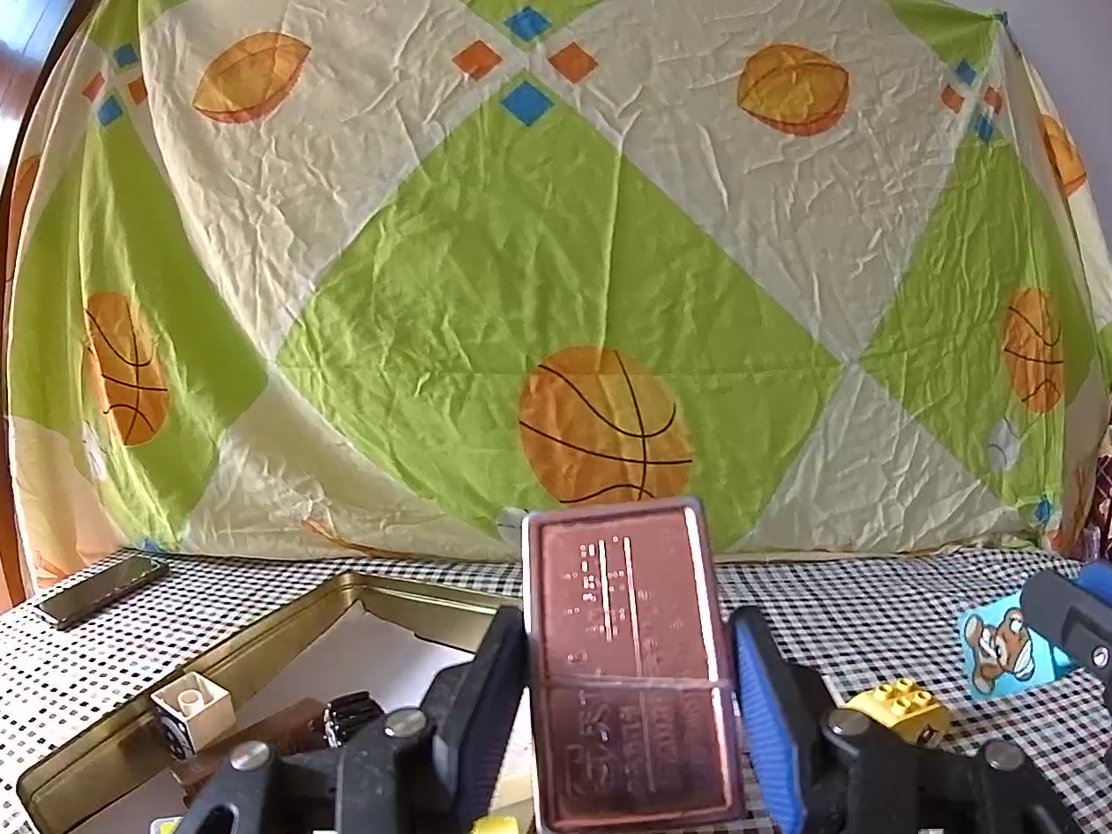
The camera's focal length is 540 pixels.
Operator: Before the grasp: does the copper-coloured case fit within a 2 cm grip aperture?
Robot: no
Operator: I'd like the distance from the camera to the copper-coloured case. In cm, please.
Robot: 10.6 cm
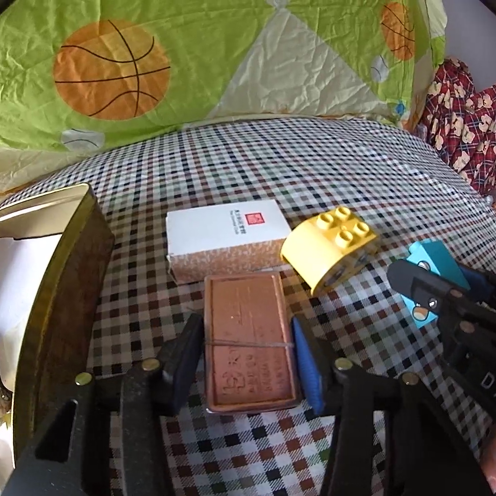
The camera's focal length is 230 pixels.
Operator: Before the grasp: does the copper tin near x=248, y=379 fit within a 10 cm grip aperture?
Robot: yes
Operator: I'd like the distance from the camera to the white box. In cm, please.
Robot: 13.3 cm
